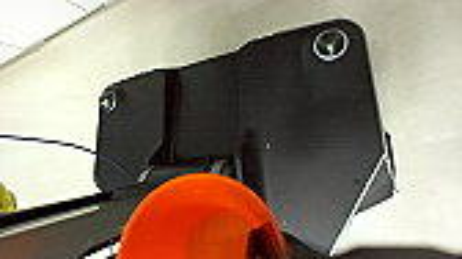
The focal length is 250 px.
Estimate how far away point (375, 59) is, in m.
0.637
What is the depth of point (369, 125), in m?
0.380
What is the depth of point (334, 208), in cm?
38.1
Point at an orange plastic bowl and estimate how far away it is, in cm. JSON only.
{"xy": [193, 221], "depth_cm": 16.6}
